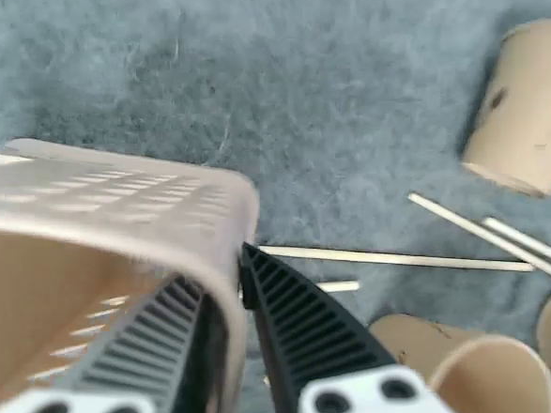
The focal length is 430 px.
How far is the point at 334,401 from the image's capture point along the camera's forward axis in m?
0.076

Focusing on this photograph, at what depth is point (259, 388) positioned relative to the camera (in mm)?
269

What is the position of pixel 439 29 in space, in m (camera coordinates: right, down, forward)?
(0.091, -0.098, 0.239)

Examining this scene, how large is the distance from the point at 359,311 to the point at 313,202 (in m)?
0.079

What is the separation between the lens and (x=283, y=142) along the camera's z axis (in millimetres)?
247

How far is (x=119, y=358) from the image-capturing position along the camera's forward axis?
0.088m

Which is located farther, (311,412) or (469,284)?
(469,284)

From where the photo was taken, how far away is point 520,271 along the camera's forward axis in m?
0.282

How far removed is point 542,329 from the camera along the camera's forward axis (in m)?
0.292

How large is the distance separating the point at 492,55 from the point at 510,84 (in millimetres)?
20

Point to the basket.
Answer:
(98,214)

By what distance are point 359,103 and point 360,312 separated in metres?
0.131

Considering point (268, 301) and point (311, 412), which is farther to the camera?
point (268, 301)

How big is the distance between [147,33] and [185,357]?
195 mm

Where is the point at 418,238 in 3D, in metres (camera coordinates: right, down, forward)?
(0.089, 0.020, 0.270)

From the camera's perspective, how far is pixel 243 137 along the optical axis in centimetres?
24.4

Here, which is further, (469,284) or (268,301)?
(469,284)

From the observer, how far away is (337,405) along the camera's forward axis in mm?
76
